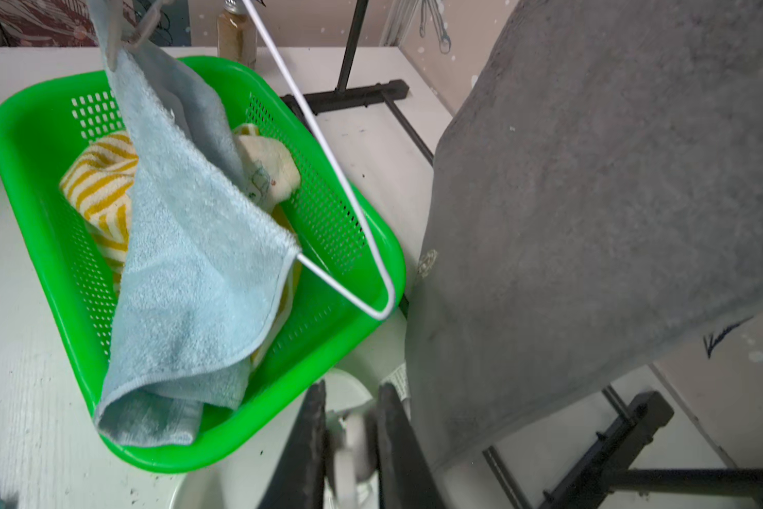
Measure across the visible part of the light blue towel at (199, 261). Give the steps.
Physical span ≈ 30.8 cm
Edges: (193, 441), (206, 84)
Span in the image = √((206 − 193)² + (441 − 84)²) = 357 px
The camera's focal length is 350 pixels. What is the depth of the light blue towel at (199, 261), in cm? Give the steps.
Depth = focal length × physical span / span in the image = 350 × 30.8 / 357 = 30.2 cm
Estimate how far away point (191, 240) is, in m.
0.301
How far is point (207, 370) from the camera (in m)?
0.238
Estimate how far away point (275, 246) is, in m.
0.209
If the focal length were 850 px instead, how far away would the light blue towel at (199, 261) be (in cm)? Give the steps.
Depth = focal length × physical span / span in the image = 850 × 30.8 / 357 = 73.3 cm
